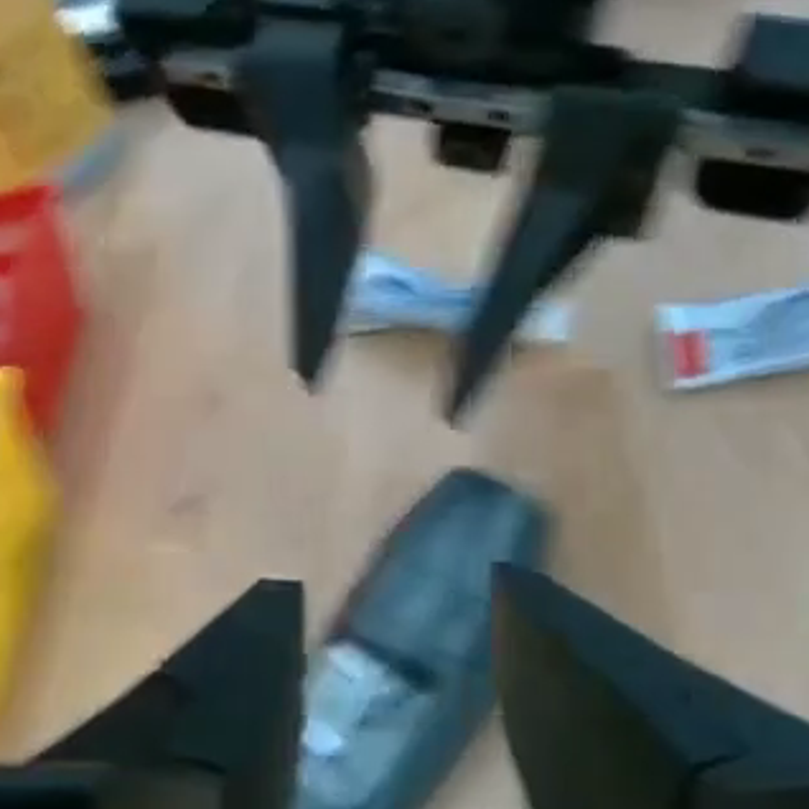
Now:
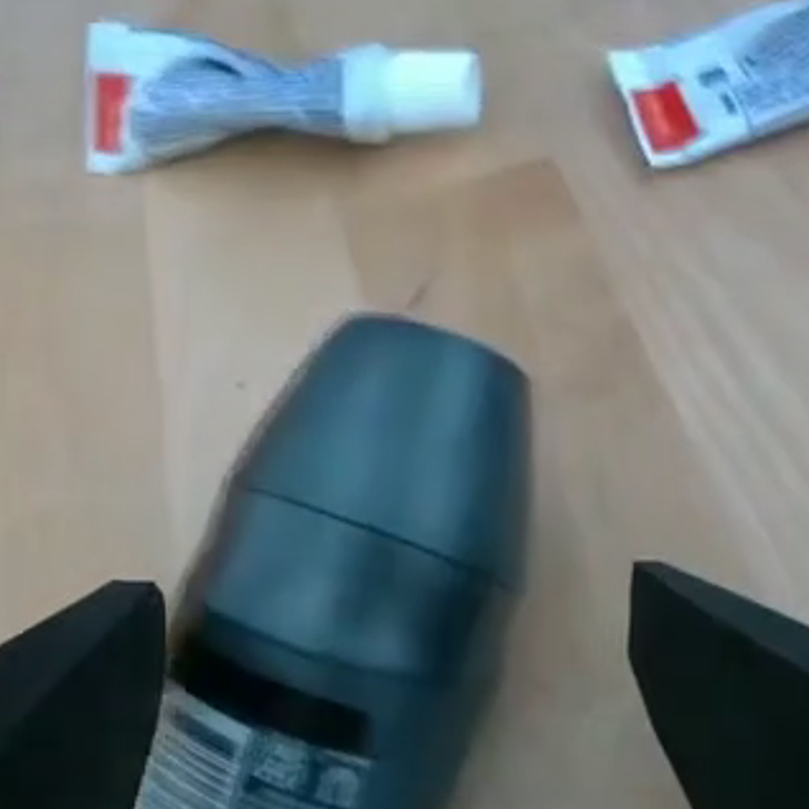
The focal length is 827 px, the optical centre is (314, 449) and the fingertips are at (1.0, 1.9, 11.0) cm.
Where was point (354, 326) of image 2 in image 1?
[452, 478]
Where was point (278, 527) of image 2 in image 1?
[399, 573]
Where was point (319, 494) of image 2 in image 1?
[422, 560]
